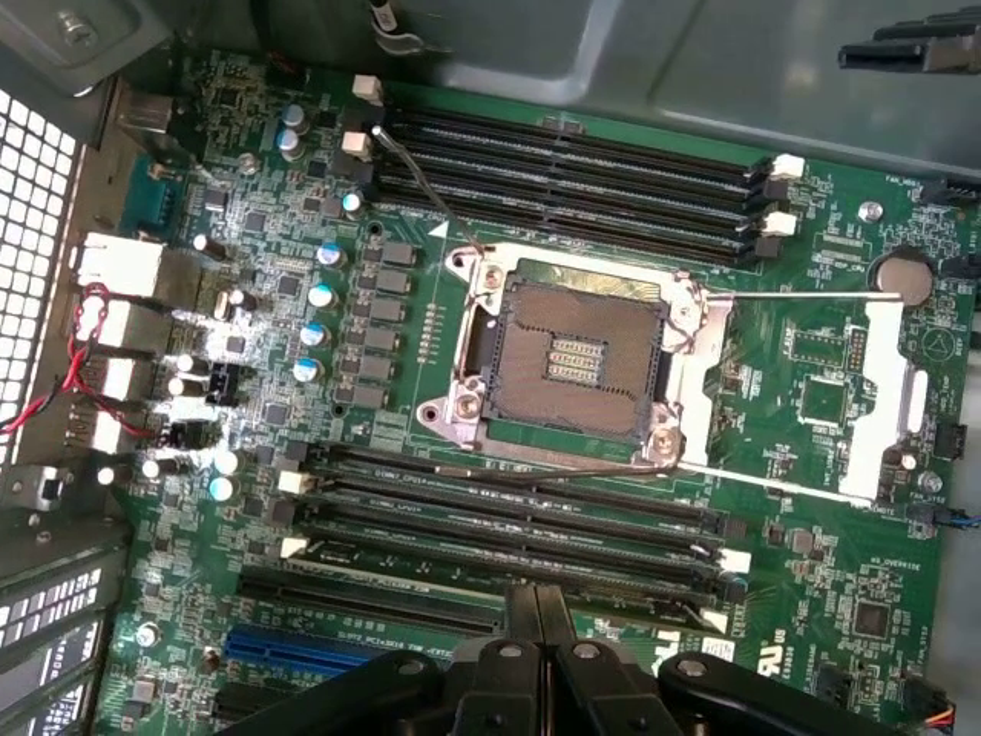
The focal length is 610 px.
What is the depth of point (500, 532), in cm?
21.3
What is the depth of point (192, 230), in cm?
21.9
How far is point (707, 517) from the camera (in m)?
0.209
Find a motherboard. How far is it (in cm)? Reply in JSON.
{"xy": [646, 368], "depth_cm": 21.7}
